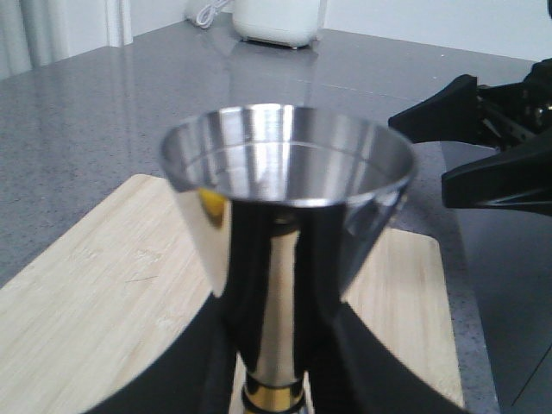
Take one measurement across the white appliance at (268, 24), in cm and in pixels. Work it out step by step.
Actual span ≈ 19.2 cm
Edges: (234, 24), (318, 24)
Span in the image = 318 - 234 = 84 px
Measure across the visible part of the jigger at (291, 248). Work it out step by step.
Actual span ≈ 3.6 cm
Edges: (208, 277), (391, 215)
Span in the image = √((391 - 208)² + (277 - 215)²) = 193 px
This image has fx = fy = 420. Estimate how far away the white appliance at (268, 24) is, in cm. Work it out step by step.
Depth = focal length · actual span / span in the image = 420 · 19.2 / 84 = 96.0 cm
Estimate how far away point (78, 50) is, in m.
0.761
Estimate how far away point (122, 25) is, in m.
0.844
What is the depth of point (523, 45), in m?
1.186
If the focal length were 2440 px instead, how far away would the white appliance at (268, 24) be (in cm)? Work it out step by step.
Depth = focal length · actual span / span in the image = 2440 · 19.2 / 84 = 557.7 cm
